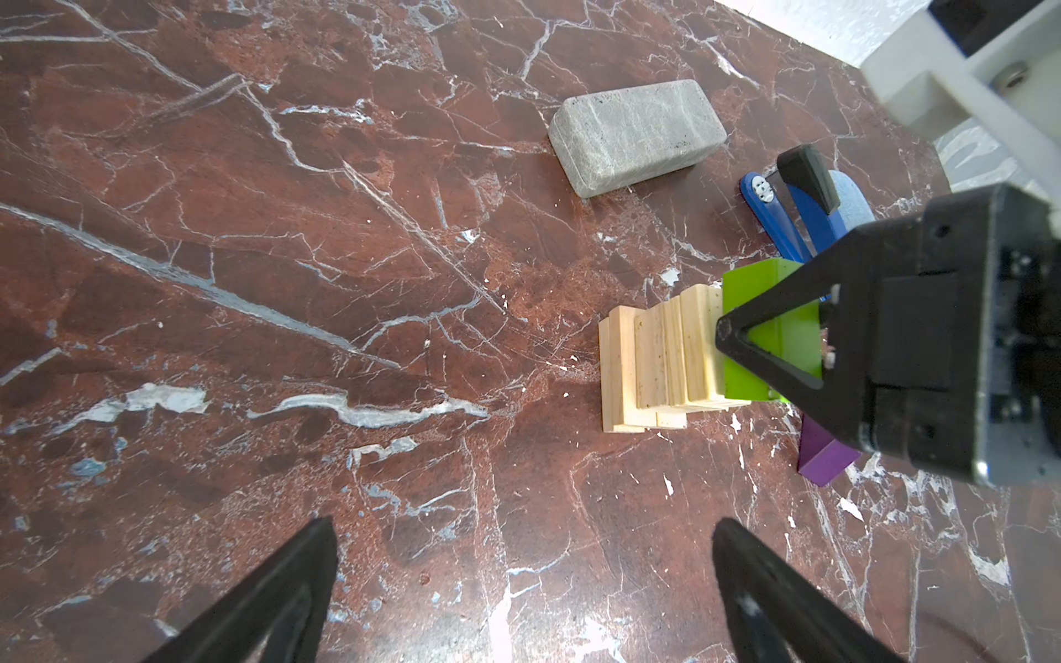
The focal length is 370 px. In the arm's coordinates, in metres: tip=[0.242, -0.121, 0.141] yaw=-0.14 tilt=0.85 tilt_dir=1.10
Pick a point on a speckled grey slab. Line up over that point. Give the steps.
Speckled grey slab: at (631, 134)
Where the gripper would land: (444, 502)
Gap right in the picture: about 0.126 m
Gap up in the picture: about 0.252 m
Picture right, in the arm's axes = (cos(yaw), sin(yaw)) = (cos(-0.14), sin(-0.14)) = (0.990, -0.140)
Picture up, in the arm's axes = (-sin(yaw), cos(yaw)) = (0.140, 0.990)
Move = gap right * picture right + gap up * picture up = 0.126 * (0.990, -0.140) + 0.252 * (0.140, 0.990) = (0.160, 0.232) m
New position = tip + move = (0.242, -0.121) + (0.160, 0.232) = (0.402, 0.111) m
Length of the move = sqrt(0.160^2 + 0.232^2) = 0.282 m
Lined up already (within 0.02 m)? 0.282 >= 0.02, so no
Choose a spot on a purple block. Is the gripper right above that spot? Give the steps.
Purple block: at (826, 457)
Where the gripper would land: (444, 502)
Gap right in the picture: about 0.303 m
Gap up in the picture: about 0.021 m
Picture right, in the arm's axes = (cos(yaw), sin(yaw)) = (cos(-0.14), sin(-0.14)) = (0.990, -0.140)
Picture up, in the arm's axes = (-sin(yaw), cos(yaw)) = (0.140, 0.990)
Move = gap right * picture right + gap up * picture up = 0.303 * (0.990, -0.140) + 0.021 * (0.140, 0.990) = (0.303, -0.022) m
New position = tip + move = (0.242, -0.121) + (0.303, -0.022) = (0.545, -0.143) m
Length of the move = sqrt(0.303^2 + (-0.022)^2) = 0.304 m
Lined up (within 0.02 m)? 0.304 >= 0.02, so no
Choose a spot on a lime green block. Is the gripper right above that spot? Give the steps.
Lime green block: at (790, 335)
Where the gripper would land: (444, 502)
Gap right in the picture: about 0.129 m
Gap up in the picture: about 0.068 m
Picture right, in the arm's axes = (cos(yaw), sin(yaw)) = (cos(-0.14), sin(-0.14)) = (0.990, -0.140)
Picture up, in the arm's axes = (-sin(yaw), cos(yaw)) = (0.140, 0.990)
Move = gap right * picture right + gap up * picture up = 0.129 * (0.990, -0.140) + 0.068 * (0.140, 0.990) = (0.137, 0.049) m
New position = tip + move = (0.242, -0.121) + (0.137, 0.049) = (0.379, -0.072) m
Length of the move = sqrt(0.137^2 + 0.049^2) = 0.145 m
Lined up (within 0.02 m)? 0.145 >= 0.02, so no
